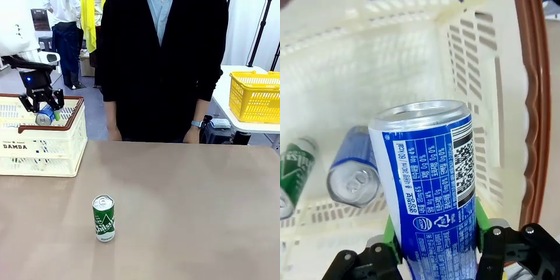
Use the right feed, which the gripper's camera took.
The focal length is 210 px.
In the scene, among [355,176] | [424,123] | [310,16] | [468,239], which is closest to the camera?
[424,123]

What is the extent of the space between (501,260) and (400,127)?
0.070 metres

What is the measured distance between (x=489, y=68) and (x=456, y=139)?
0.105 m

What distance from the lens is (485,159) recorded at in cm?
21.4

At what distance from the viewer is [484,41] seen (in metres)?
0.158

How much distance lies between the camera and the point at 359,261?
0.092 m

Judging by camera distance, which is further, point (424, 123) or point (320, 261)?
point (320, 261)

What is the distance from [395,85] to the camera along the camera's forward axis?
0.938 feet

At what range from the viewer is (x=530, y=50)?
0.105 metres

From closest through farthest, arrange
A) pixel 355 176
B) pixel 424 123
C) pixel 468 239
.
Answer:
pixel 424 123
pixel 468 239
pixel 355 176

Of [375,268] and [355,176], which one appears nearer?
[375,268]

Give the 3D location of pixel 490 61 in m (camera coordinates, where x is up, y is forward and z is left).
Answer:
(0.065, 0.157, -0.056)

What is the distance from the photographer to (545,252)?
0.075 metres

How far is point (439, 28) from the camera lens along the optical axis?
257mm

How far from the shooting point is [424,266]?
0.102 meters

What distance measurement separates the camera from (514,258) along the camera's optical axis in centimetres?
9.2

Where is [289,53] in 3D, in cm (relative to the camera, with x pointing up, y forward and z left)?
(12.0, 23.5, 18.0)

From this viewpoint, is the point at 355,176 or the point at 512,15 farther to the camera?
the point at 355,176

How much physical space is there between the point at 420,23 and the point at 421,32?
1.4cm

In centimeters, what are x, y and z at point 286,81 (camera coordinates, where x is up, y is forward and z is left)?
(8.6, 25.5, 19.2)

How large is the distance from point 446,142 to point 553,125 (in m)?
0.397

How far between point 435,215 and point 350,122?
23.5 centimetres

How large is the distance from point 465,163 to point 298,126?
27.8 cm
